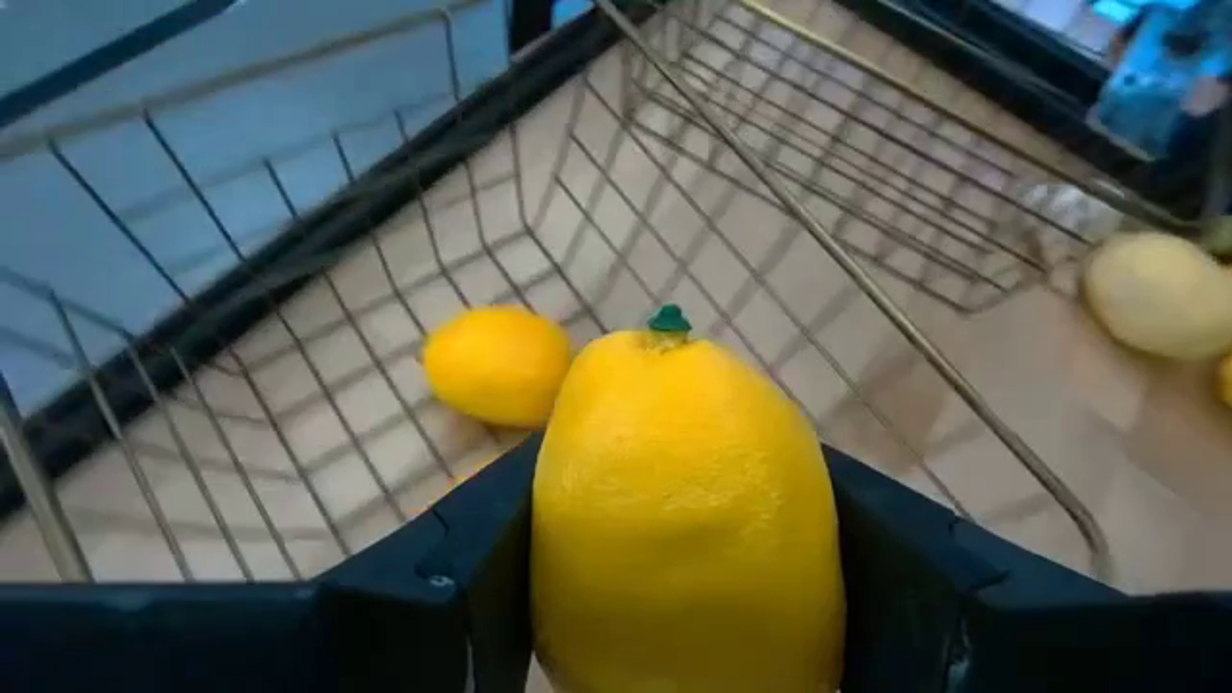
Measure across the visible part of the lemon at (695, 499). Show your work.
True span ≈ 3.8 cm
Edges: (534, 499), (832, 499)
Span in the image = 832 - 534 = 298 px
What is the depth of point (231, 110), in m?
0.34
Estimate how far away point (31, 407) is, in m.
0.26
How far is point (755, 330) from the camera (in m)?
0.33
